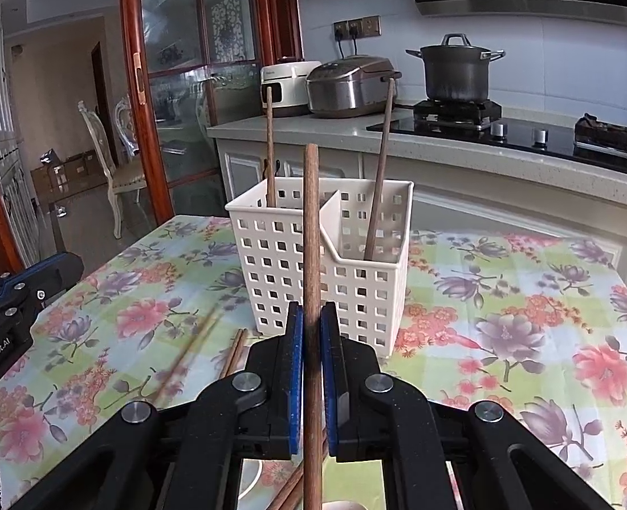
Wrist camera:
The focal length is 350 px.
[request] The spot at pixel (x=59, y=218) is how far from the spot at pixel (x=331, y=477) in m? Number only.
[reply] 4.22
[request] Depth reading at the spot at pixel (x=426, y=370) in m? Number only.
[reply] 0.30
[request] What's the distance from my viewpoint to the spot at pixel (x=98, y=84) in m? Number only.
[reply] 4.33
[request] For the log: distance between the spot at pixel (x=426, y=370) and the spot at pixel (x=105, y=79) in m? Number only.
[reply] 5.59
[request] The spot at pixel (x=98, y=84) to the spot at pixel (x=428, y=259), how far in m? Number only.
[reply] 5.89
